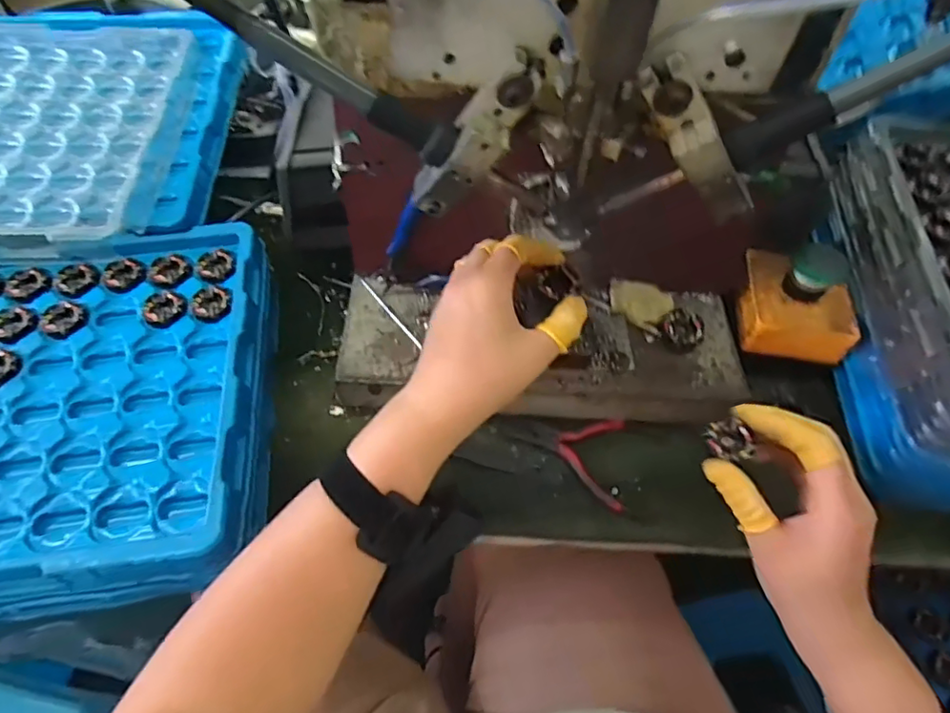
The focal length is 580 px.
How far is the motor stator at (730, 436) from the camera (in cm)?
36.4
